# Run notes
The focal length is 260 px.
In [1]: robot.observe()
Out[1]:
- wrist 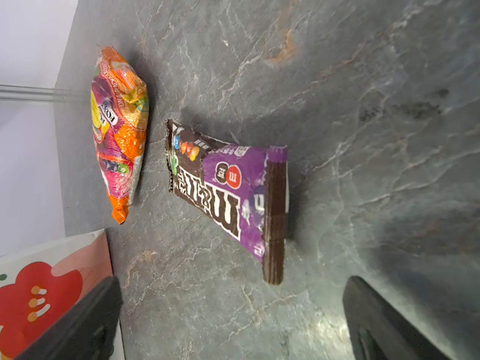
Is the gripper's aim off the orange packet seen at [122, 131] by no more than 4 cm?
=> No.
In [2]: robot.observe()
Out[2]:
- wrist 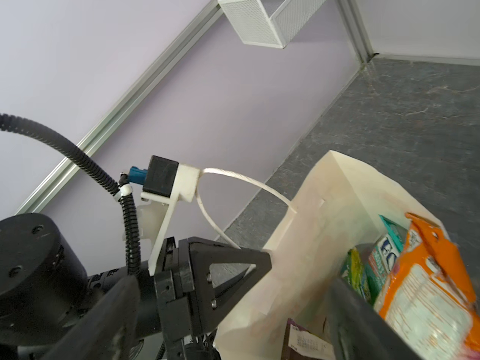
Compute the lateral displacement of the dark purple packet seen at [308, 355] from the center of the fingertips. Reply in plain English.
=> Should be 7.9 cm to the right.
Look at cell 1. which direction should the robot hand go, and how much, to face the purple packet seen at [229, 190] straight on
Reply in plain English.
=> Slide 0.1 cm to the right and 0.8 cm up.
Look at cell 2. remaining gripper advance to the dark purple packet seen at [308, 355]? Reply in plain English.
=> 7.8 cm or so.
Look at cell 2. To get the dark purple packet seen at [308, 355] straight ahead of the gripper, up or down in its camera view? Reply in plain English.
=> Go down.
